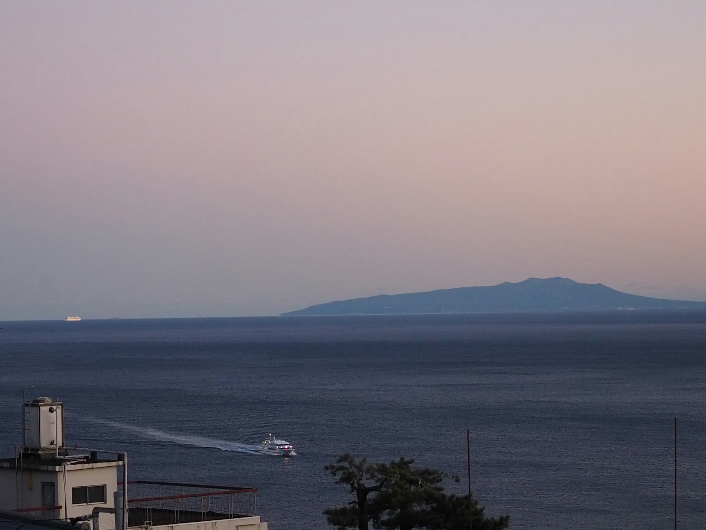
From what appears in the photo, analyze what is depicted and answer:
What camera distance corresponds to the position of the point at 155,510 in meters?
42.5

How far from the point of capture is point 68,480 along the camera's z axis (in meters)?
40.0

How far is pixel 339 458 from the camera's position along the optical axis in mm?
53452

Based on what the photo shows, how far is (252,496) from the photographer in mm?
67316

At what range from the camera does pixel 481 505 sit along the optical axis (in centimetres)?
7023

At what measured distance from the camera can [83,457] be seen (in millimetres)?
41936

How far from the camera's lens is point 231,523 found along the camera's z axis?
4086 centimetres

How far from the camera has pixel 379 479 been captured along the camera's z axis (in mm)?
49276

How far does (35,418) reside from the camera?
4187cm
